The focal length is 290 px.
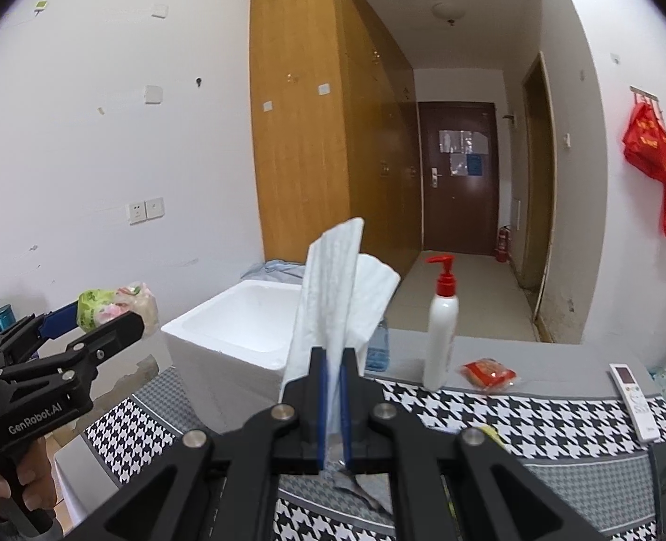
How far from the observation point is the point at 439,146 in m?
3.33

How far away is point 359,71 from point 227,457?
1.87m

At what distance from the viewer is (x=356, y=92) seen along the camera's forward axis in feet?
4.63

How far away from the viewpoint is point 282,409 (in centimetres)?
7.7

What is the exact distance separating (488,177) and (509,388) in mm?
3582

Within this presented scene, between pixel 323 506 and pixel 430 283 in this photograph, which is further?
pixel 430 283

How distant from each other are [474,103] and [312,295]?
3.97 metres

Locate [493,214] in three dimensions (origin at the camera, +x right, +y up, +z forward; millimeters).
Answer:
(2092, 753, 3284)

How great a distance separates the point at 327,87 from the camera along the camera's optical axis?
1269 millimetres

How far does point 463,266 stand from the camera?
3.12 metres

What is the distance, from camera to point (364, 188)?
1620 mm

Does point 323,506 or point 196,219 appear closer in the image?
point 323,506

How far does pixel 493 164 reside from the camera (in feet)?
10.12

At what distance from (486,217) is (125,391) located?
13.034 feet

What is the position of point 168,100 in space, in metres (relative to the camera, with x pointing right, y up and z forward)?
(-0.747, 0.784, 0.981)

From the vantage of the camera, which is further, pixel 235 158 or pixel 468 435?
pixel 235 158

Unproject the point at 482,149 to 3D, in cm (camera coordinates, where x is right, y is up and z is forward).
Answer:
(190.6, 156.2, 309.1)

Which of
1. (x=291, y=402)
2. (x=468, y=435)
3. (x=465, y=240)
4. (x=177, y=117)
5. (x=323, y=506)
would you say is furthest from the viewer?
(x=465, y=240)

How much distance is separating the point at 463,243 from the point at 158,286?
3.56 m

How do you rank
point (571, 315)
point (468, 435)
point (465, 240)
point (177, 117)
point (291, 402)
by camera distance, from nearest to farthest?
point (468, 435)
point (291, 402)
point (177, 117)
point (571, 315)
point (465, 240)

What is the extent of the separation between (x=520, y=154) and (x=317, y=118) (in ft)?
7.68

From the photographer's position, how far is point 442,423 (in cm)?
32.1

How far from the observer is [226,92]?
1.29 metres
